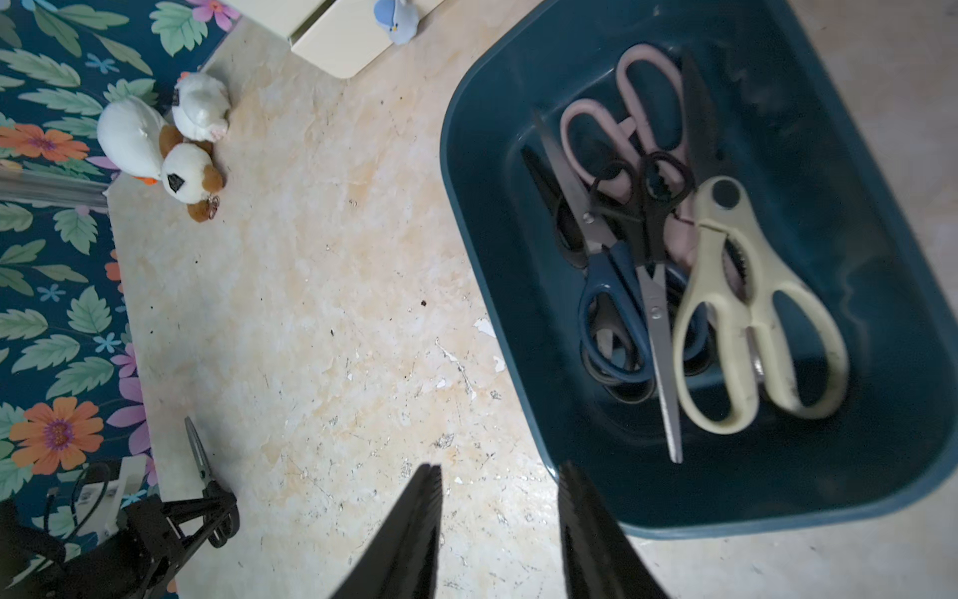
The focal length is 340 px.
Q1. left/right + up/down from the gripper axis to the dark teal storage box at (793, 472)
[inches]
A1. Shift 5.3 in to the right and 1.8 in down.

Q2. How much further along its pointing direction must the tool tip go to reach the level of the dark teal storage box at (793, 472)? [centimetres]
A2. I'd say 3.9 cm.

